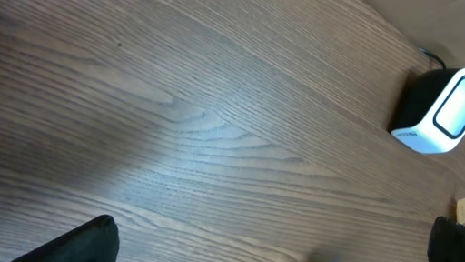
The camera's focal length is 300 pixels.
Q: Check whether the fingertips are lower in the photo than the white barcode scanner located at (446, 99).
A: Yes.
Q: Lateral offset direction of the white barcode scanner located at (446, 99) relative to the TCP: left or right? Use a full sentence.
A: Relative to the gripper, the white barcode scanner located at (446, 99) is on the right.
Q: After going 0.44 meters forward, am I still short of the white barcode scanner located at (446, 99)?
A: No.
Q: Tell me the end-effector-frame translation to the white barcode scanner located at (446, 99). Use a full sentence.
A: The hand-frame displacement from the fingertips to the white barcode scanner located at (446, 99) is 0.250 meters to the right, 0.073 meters down and 0.319 meters forward.
